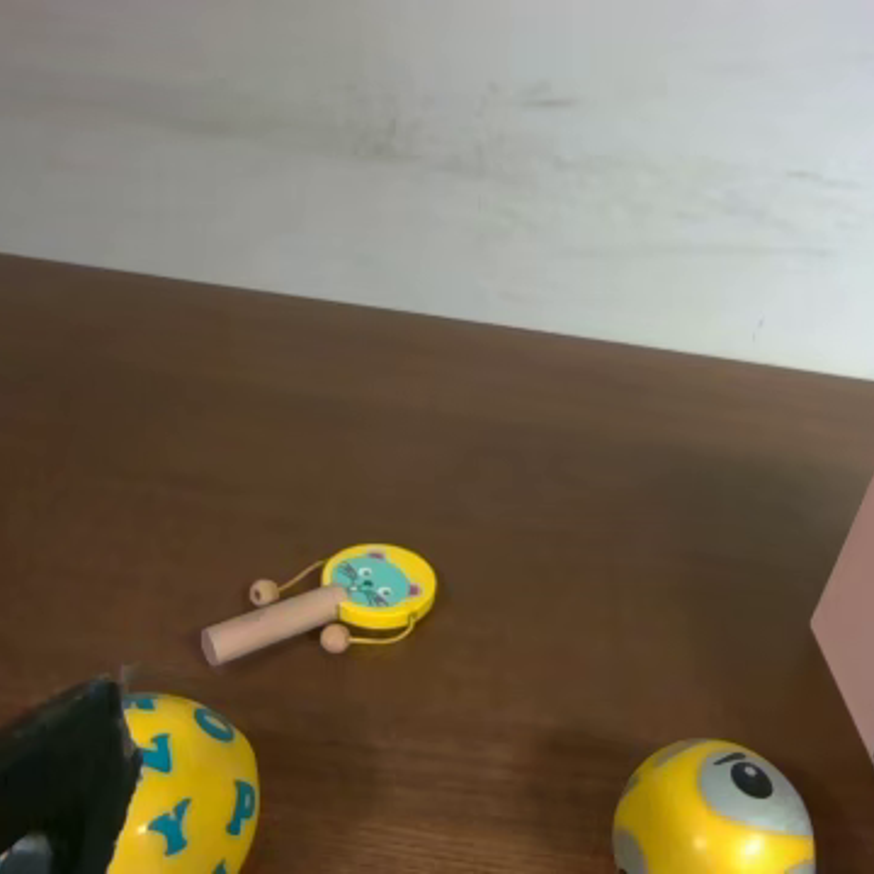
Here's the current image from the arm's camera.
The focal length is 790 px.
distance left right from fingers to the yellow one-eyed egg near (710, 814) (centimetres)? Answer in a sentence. The TCP must translate sideways to align with the yellow one-eyed egg near (710, 814), by 5 cm to the right.
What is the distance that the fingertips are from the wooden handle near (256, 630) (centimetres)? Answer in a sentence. Distance from the claw tips to the wooden handle near (256, 630) is estimated at 24 cm.
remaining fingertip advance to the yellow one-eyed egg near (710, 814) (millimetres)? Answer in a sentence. Along where the gripper points, the separation between its tips and the yellow one-eyed egg near (710, 814) is 78 mm.
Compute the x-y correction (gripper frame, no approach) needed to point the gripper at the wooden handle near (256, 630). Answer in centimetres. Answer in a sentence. In the end effector's frame, pointing the fingers straight at the wooden handle near (256, 630) calls for a shift of 10 cm to the left and 13 cm down.
